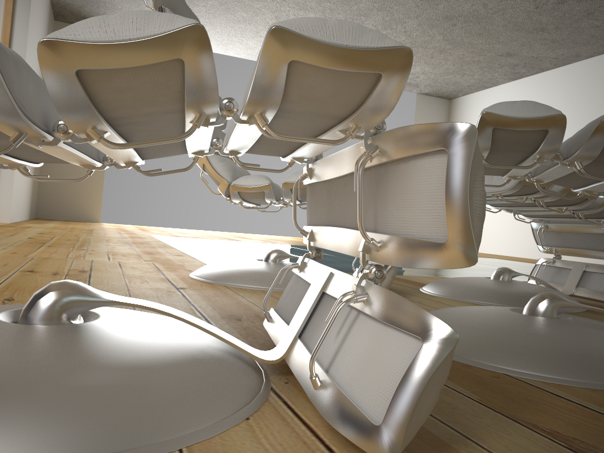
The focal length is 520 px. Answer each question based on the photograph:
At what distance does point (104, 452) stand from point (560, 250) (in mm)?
2004

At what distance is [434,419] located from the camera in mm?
578

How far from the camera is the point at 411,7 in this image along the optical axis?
5.24 meters

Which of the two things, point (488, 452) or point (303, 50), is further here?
point (488, 452)

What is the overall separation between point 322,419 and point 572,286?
1682mm

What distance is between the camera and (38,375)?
468 millimetres

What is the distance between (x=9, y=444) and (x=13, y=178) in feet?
15.2

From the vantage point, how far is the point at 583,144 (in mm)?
804

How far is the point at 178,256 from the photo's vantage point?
2.45 metres

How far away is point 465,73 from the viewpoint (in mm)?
7180

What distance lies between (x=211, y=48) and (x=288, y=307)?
1.61 ft

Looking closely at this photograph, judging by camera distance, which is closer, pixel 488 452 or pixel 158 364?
pixel 488 452

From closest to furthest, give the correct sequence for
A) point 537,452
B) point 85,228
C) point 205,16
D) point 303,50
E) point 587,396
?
point 303,50 < point 537,452 < point 587,396 < point 85,228 < point 205,16

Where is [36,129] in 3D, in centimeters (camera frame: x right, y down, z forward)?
(-23, -7, 46)

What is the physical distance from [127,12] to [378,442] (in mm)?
399

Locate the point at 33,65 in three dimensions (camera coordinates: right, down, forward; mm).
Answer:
(-2559, -1381, 4979)

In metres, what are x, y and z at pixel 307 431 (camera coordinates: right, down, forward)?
(0.01, 0.22, 0.51)

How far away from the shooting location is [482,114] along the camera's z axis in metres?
0.80

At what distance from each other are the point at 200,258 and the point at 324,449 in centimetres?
207

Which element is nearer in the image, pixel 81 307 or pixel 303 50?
pixel 303 50

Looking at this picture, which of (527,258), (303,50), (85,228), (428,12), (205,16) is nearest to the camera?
(303,50)

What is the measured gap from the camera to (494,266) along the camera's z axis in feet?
13.0

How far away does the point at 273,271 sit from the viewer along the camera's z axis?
1.63 metres
